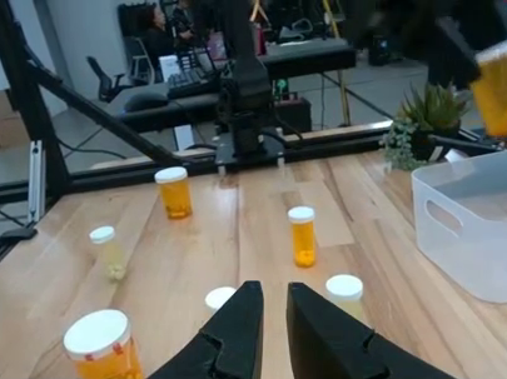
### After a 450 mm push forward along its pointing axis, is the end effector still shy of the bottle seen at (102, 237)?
Nope

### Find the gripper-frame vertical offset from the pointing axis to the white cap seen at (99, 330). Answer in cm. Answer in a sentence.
The up/down move of the end effector in its own frame that lines it up with the white cap seen at (99, 330) is 11.0 cm down.

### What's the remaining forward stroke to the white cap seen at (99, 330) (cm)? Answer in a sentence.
Depth-wise, along the approach, the white cap seen at (99, 330) lies in front of the fingers by 14.2 cm.

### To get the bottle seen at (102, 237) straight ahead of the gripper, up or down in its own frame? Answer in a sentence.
In the end effector's frame, pointing straight at the bottle seen at (102, 237) requires the gripper to move down.

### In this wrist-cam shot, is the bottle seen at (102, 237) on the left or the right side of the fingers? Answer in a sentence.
To reach the bottle seen at (102, 237), the hand has to go left.

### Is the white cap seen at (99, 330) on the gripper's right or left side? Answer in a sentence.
To reach the white cap seen at (99, 330), the hand has to go left.

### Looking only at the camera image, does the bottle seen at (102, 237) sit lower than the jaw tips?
Nope.

